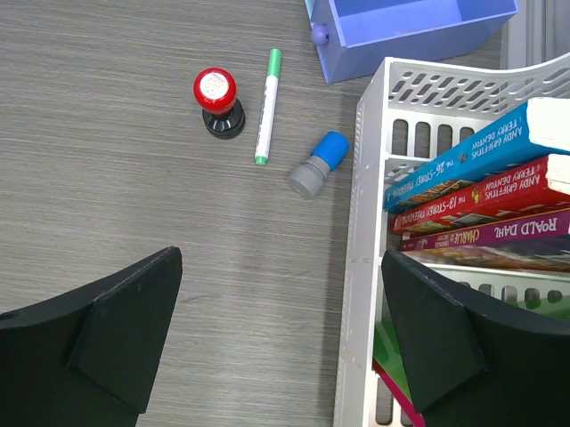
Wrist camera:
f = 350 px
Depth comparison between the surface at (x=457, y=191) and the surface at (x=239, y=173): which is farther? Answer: the surface at (x=239, y=173)
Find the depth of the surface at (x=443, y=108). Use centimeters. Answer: 34.3 cm
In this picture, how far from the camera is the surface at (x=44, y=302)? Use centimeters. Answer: 8.5 cm
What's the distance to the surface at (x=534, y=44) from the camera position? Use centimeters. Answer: 38.8 cm
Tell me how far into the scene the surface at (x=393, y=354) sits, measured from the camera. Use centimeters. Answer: 27.2 cm
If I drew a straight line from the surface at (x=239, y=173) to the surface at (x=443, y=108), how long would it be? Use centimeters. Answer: 21.3 cm
